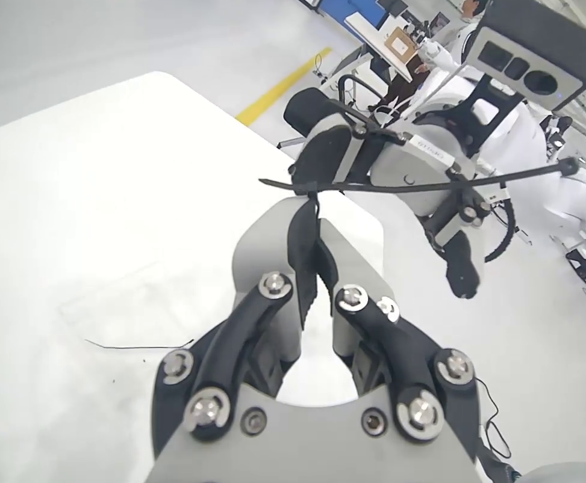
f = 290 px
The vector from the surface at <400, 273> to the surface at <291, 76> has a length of 2.22 m.
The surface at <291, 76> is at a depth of 2.81 m.
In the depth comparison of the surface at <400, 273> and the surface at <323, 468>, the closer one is the surface at <323, 468>.
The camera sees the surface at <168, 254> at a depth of 0.36 m.
